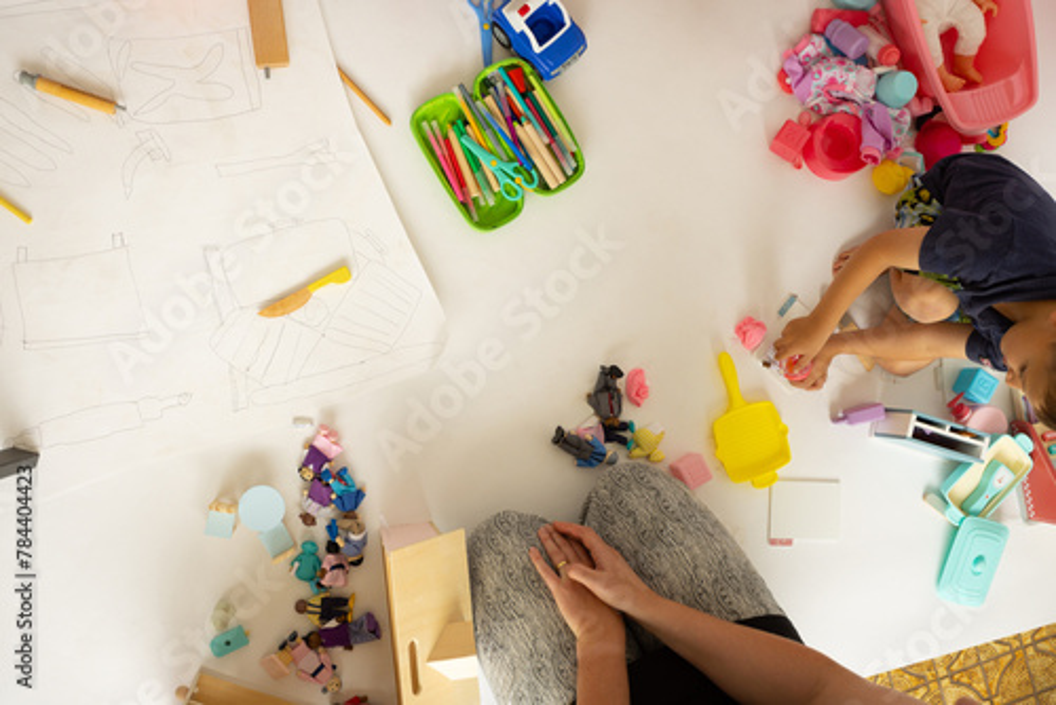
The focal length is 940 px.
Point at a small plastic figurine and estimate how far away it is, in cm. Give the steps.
Location: (349, 634)
Endpoints: (309, 640), (381, 627)
Span in the image = √((381 - 309)² + (640 - 627)²) = 73 px
Real span ≈ 9.2 cm
Depth = focal length · real span / span in the image = 940 · 9.2 / 73 = 118.5 cm
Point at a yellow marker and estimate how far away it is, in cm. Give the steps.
Location: (68, 93)
Endpoints: (20, 77), (123, 108)
Span in the image = √((123 - 20)² + (108 - 77)²) = 108 px
Real span ≈ 13.3 cm
Depth = focal length · real span / span in the image = 940 · 13.3 / 108 = 115.8 cm
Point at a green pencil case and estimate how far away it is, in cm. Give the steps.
Location: (501, 150)
Endpoints: (415, 110), (577, 178)
Span in the image = √((577 - 415)² + (178 - 110)²) = 176 px
Real span ≈ 23.8 cm
Depth = focal length · real span / span in the image = 940 · 23.8 / 176 = 127.1 cm
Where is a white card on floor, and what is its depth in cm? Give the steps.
Location: (805, 509)
Endpoints: (771, 520), (839, 501)
Span in the image = √((839 - 771)² + (520 - 501)²) = 71 px
Real span ≈ 9.7 cm
Depth = focal length · real span / span in the image = 940 · 9.7 / 71 = 128.4 cm
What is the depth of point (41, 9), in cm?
117.8
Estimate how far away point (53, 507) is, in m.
1.148
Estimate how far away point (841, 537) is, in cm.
131.5
